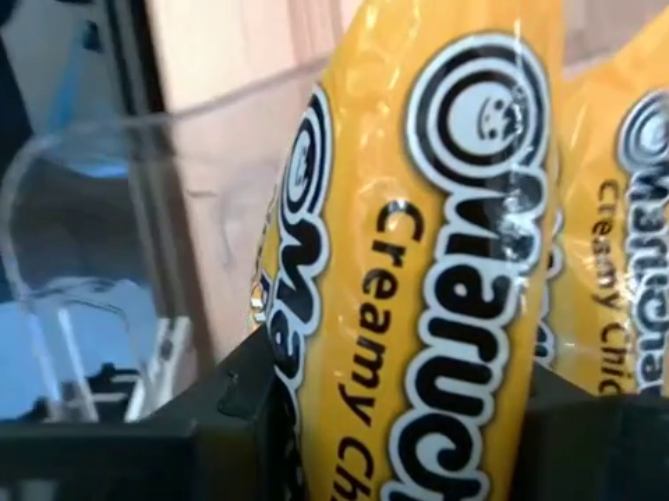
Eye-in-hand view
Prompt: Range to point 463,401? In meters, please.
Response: 0.056

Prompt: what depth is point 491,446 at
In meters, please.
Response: 0.057

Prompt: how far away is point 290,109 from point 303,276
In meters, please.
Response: 0.141

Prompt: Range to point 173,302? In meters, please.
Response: 0.212

